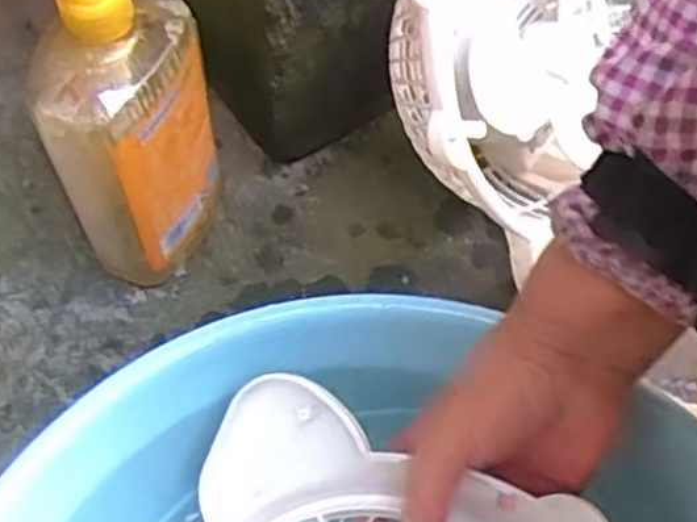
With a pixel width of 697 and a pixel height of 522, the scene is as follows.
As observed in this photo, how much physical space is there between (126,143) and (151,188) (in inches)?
2.06

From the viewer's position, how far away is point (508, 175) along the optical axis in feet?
2.01

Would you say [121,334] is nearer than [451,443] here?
No

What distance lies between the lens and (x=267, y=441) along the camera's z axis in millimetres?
403

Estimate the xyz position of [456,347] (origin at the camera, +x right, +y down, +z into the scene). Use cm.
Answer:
(5.5, 4.4, 44.2)

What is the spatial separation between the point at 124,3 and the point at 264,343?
186mm

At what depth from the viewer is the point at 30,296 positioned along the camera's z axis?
1.920 feet

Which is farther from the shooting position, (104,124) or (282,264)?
(282,264)

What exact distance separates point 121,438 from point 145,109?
0.564 feet

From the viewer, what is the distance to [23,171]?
0.64m

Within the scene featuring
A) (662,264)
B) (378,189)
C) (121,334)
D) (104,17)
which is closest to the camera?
(662,264)

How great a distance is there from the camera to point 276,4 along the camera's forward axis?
497 millimetres

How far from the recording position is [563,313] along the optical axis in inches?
13.57

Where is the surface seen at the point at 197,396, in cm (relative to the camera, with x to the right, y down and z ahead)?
(-7.5, 6.7, 42.3)

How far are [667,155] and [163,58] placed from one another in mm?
275

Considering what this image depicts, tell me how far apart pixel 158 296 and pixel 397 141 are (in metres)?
0.22

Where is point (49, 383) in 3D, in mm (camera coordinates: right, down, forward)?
(-195, 80, 552)

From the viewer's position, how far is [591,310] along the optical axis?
33.9 cm

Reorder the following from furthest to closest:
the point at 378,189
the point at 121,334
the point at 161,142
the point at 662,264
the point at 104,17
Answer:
the point at 378,189
the point at 121,334
the point at 161,142
the point at 104,17
the point at 662,264

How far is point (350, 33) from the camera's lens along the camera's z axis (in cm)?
56.3

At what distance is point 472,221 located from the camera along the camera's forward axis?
2.039 ft

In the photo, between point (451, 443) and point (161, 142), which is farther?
point (161, 142)
